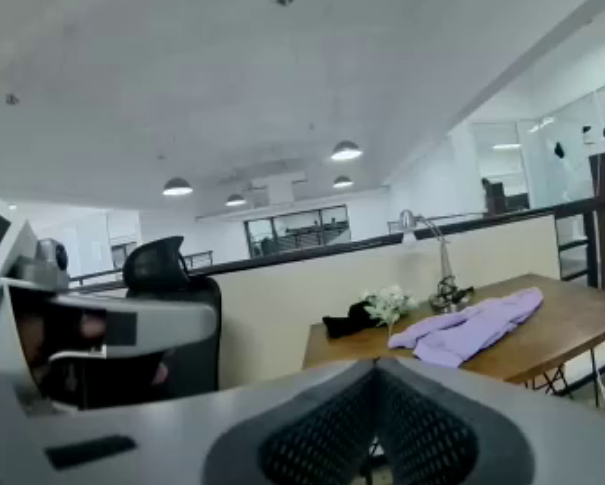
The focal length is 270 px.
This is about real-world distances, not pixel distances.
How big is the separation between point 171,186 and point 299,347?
4779 mm

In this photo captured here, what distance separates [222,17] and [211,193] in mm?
3447

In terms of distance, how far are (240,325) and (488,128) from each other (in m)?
4.281

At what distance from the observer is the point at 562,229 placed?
3.348 feet

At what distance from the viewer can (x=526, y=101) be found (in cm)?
297.5

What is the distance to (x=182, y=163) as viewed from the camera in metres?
5.282

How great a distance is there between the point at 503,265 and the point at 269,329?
3.394 feet

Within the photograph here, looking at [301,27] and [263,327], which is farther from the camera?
[301,27]

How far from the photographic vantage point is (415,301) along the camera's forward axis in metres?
0.906

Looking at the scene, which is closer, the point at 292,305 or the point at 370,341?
the point at 370,341

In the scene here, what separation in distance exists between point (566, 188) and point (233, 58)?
5.084 metres

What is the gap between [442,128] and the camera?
3.144 metres

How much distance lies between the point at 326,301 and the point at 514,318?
676 mm

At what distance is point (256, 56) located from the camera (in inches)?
126.54

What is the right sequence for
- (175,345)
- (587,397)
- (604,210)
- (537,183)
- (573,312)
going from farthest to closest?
(537,183), (604,210), (587,397), (573,312), (175,345)

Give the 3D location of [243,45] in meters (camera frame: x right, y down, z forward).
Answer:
(-0.842, -2.379, 2.985)

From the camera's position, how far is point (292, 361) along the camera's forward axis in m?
1.089

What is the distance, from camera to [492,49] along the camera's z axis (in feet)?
5.286

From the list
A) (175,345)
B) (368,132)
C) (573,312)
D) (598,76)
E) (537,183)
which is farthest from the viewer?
(368,132)

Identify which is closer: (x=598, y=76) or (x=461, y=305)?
(x=461, y=305)

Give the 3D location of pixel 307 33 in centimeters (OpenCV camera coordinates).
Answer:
(-7.6, -253.8, 286.2)

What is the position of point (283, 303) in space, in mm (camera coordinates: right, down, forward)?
(-78, 241, 1089)

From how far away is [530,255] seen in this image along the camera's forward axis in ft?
3.113
